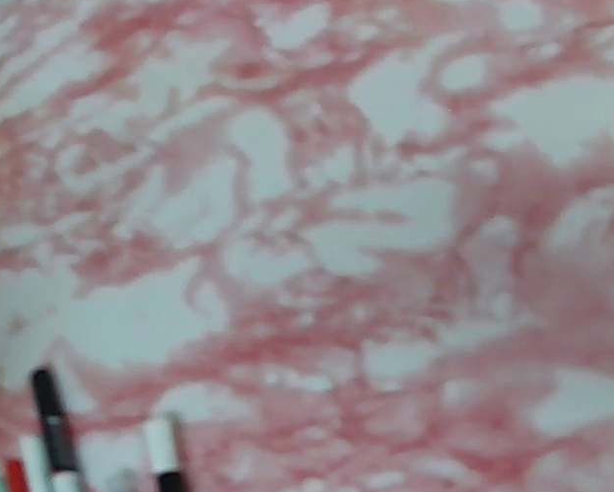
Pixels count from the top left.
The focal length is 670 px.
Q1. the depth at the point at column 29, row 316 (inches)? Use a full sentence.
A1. The camera sees the point at column 29, row 316 at a depth of 17.7 in.

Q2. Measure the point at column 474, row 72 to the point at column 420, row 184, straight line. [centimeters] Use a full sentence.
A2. Measured point to point, the point at column 474, row 72 and the point at column 420, row 184 are 7.9 cm apart.

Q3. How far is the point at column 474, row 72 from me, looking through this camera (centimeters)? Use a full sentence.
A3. The z-distance from the camera to the point at column 474, row 72 is 37.0 cm.

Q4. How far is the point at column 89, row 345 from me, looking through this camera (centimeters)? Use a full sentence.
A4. The point at column 89, row 345 lies at roughly 41.3 cm from the camera.

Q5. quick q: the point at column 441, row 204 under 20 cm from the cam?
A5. No.

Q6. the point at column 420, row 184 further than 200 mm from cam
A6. Yes.

